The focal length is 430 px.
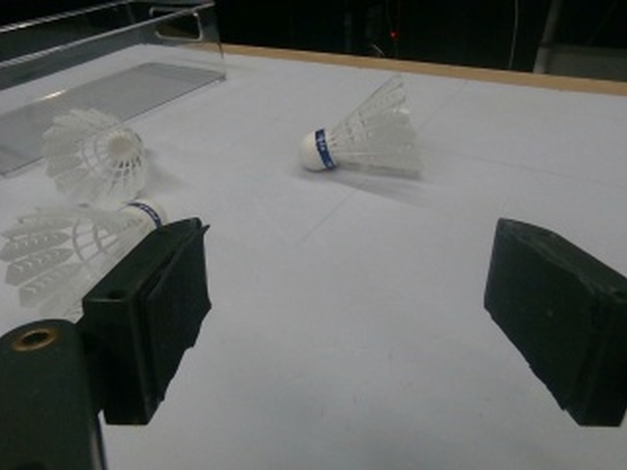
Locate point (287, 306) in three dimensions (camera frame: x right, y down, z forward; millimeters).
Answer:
(-12, 33, 196)

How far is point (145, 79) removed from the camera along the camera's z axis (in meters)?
0.395

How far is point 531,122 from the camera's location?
32.3 cm

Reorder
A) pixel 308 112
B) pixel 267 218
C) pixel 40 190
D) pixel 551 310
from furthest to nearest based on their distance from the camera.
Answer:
pixel 308 112
pixel 40 190
pixel 267 218
pixel 551 310

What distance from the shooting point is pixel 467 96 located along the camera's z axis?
37.2 cm

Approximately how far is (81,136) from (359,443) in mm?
256

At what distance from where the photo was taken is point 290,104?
394 millimetres

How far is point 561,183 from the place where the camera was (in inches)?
10.03

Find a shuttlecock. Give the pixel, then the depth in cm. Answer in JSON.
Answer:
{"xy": [365, 134], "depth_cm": 26.0}

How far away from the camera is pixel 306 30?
1.552 meters

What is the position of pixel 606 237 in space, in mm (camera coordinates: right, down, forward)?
(146, 1, 211)

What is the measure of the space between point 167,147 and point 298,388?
249 millimetres

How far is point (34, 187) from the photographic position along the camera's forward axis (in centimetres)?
31.0

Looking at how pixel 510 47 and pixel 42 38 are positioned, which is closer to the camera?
pixel 42 38

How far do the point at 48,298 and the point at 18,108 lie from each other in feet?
0.620

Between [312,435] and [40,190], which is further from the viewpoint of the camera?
[40,190]

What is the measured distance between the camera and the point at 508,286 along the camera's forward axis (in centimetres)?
9.2

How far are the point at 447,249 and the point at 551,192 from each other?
8.3 cm
